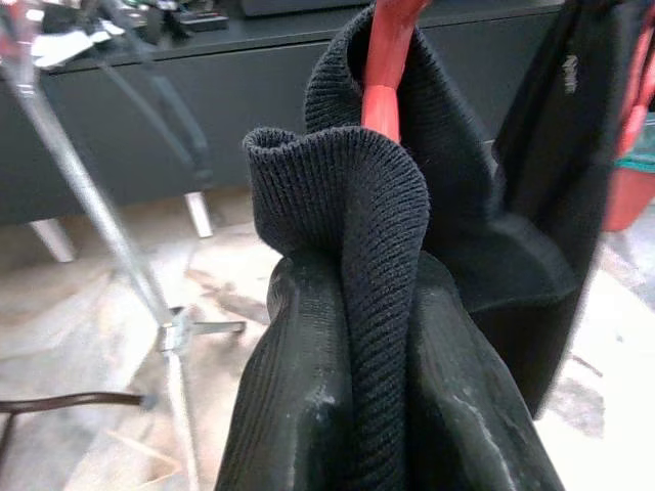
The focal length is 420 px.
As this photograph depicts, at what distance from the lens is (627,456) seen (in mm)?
753

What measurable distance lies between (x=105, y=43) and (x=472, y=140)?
3.195ft

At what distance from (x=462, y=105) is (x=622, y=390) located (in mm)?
990

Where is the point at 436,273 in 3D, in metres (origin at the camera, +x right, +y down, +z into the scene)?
(0.020, 0.005, 0.077)

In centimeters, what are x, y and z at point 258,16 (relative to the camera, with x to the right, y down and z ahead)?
(-16.6, -53.0, 94.8)

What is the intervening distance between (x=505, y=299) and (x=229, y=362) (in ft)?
2.901

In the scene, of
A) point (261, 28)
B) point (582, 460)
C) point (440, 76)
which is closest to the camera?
point (440, 76)

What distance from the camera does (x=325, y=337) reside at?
0.058 meters

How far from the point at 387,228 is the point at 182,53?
0.912m

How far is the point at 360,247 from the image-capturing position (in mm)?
68

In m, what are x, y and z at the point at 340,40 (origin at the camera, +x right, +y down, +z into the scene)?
(0.002, -0.044, 0.088)

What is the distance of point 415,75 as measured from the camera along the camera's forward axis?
89mm

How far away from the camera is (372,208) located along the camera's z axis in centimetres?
6.9

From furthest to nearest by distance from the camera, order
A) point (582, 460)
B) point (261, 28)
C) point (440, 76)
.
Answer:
point (261, 28)
point (582, 460)
point (440, 76)

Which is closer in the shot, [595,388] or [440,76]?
[440,76]

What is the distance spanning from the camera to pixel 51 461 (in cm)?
78.9

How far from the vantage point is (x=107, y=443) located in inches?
31.78

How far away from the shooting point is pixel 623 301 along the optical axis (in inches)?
39.29

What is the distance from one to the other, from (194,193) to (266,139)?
107.7cm

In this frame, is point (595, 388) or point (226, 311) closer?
point (595, 388)

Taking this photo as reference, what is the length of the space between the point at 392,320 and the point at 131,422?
93.8cm

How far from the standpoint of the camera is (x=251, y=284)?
108.8 centimetres

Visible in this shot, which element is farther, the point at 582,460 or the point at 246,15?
the point at 246,15
